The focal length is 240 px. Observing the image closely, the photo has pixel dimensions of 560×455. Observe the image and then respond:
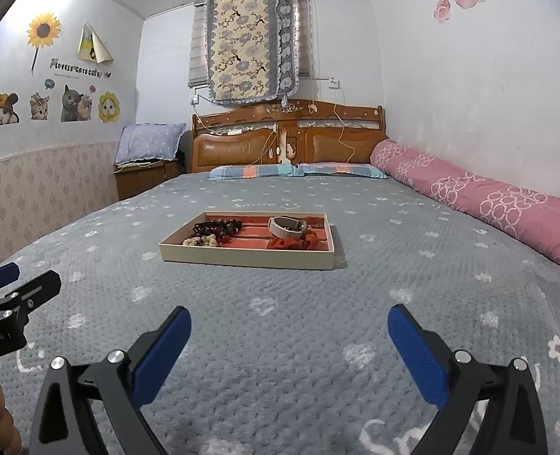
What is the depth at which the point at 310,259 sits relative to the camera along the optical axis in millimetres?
397

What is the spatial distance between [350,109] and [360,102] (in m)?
0.14

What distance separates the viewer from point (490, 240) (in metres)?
0.46

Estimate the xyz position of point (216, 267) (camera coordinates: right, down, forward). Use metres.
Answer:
(-0.113, 0.070, 0.414)

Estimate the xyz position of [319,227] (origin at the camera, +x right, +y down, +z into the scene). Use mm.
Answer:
(100, 1, 603)

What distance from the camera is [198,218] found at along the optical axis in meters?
0.60

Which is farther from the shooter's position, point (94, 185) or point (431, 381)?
point (94, 185)

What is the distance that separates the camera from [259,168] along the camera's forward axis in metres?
1.66

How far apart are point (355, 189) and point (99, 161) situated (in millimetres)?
2069

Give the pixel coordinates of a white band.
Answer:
(286, 226)

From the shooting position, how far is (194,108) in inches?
80.97

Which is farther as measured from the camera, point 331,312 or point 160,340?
point 331,312

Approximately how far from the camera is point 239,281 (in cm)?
36.8

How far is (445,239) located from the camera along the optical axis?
487mm

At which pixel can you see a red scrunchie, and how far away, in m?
(299, 243), 0.440 m

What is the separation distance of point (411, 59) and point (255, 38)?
1401mm

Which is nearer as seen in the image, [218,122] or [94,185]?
[94,185]

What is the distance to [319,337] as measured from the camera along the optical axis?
0.25 metres

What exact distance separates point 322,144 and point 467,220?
152.7 centimetres
